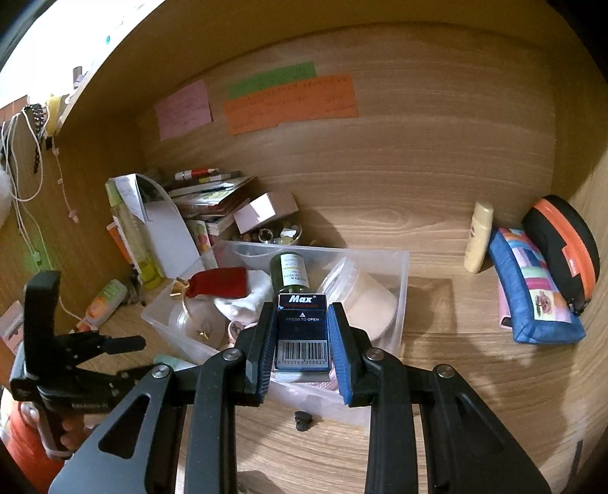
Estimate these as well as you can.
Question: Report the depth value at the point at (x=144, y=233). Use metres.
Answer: 0.364 m.

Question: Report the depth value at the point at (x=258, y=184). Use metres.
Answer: 0.378 m.

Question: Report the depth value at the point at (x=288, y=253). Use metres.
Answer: 0.257 m.

